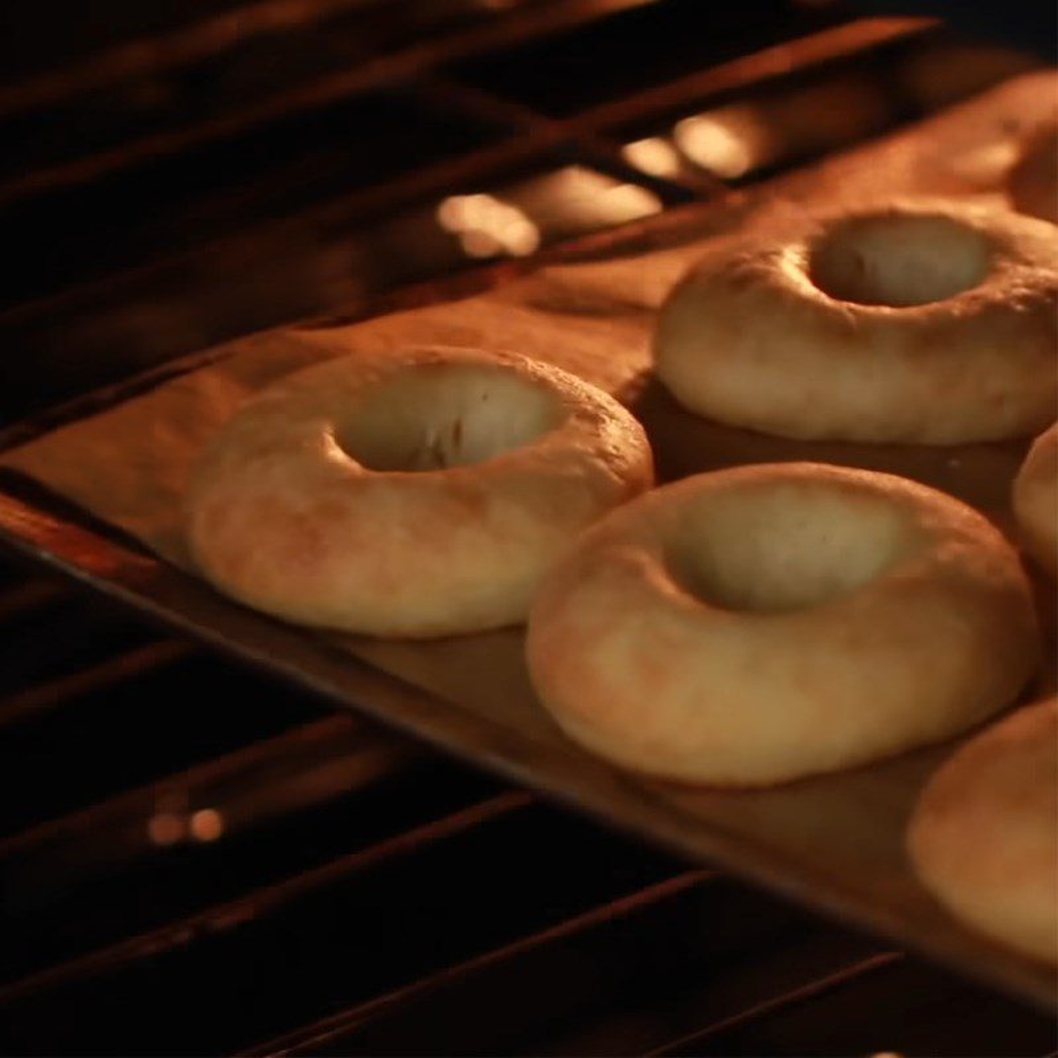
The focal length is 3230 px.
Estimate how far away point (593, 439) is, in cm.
66.1
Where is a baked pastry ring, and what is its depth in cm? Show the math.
Pixel: (782, 626)
Opposite edges: (528, 650), (1028, 602)
Apparent size = sqrt((1028 - 528)^2 + (650 - 602)^2) = 502 px
Actual size ≈ 9.3 cm
Depth = focal length * actual size / apparent size = 3230 * 9.3 / 502 = 59.8 cm
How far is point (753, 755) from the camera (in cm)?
58.7
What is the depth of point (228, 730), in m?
0.632
